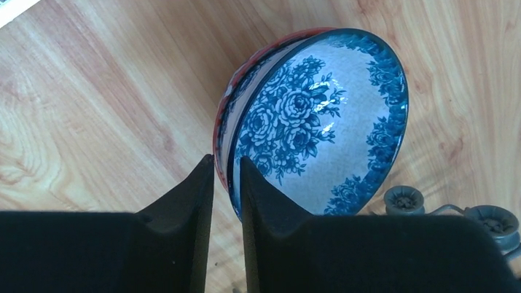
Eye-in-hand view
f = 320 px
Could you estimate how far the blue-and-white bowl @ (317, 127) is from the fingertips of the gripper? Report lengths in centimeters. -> 6.9 cm
